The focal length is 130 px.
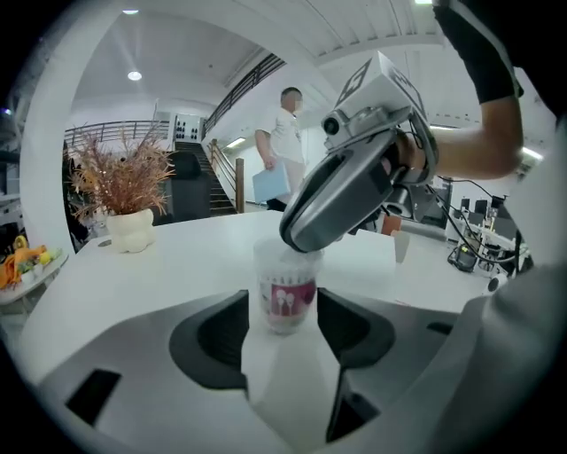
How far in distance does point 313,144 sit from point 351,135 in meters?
3.236

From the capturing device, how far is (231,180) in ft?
10.460

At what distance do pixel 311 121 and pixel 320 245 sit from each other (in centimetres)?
356.4

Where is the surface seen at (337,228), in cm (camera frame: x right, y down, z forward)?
(4.2, 0.1, 10.1)

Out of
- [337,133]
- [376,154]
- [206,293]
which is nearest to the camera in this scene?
[376,154]

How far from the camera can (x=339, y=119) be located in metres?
0.115

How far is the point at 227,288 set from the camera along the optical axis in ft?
0.549

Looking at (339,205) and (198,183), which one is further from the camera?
(198,183)

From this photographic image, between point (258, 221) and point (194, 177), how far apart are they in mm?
598

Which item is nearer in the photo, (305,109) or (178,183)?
(178,183)

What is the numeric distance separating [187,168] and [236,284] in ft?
2.863

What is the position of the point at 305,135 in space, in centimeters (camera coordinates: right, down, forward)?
(48.8, -219.2, 281.3)

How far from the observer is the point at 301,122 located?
2778mm

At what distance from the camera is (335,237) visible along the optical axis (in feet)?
0.338

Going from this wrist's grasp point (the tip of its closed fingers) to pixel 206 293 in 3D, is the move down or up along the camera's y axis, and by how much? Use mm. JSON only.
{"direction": "down", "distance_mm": 35}

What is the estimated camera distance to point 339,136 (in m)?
0.125

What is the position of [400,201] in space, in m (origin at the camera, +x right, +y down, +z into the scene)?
(0.127, -0.028, 0.119)

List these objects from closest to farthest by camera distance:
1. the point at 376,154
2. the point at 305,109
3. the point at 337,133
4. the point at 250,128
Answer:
the point at 376,154
the point at 337,133
the point at 305,109
the point at 250,128

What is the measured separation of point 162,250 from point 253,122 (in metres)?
4.142

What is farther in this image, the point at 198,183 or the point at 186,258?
the point at 198,183

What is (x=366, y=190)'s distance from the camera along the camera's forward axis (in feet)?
0.307

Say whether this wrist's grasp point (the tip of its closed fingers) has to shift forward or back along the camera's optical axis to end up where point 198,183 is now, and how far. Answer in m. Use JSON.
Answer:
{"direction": "forward", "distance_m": 0.645}

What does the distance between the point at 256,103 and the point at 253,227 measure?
3.293 metres

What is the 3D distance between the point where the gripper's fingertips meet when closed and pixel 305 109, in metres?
3.633

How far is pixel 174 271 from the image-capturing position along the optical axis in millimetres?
176

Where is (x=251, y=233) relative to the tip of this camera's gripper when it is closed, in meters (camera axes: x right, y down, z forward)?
(-0.106, -0.033, 0.272)

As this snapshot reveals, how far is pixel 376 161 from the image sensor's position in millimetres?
87
